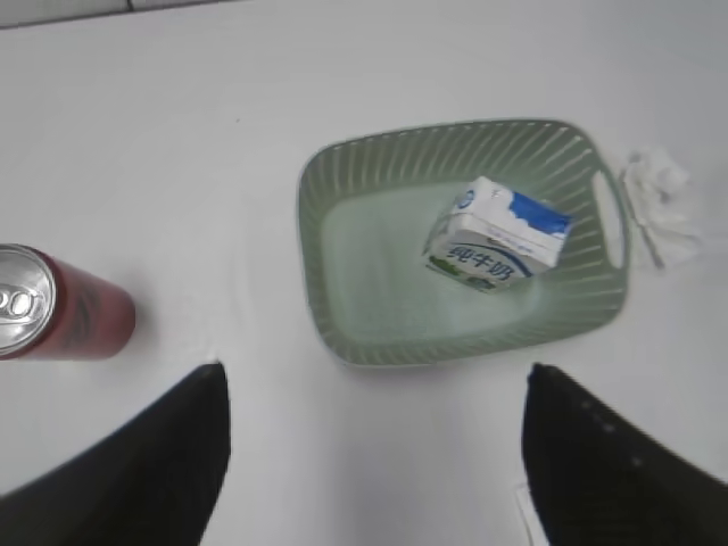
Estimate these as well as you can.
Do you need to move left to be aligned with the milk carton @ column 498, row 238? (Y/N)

N.

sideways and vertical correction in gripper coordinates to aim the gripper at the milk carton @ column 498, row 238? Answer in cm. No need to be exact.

8 centimetres to the right, 4 centimetres down.

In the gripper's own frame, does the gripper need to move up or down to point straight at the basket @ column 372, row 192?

Down.

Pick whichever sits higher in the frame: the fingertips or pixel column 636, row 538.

The fingertips.

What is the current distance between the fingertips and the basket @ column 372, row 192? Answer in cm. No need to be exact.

35 centimetres.

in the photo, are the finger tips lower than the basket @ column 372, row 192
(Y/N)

Y.

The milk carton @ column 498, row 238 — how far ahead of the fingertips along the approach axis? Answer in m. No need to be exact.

0.23 metres.

